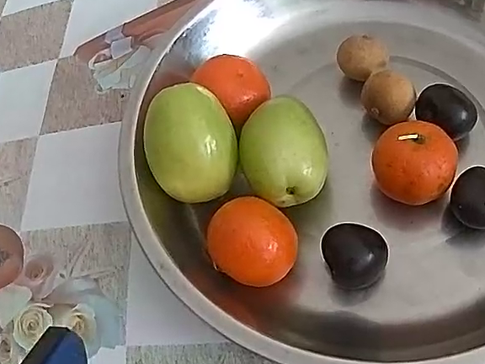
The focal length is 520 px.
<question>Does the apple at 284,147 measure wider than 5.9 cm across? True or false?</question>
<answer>False</answer>
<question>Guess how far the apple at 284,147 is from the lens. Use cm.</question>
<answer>20.9 cm</answer>
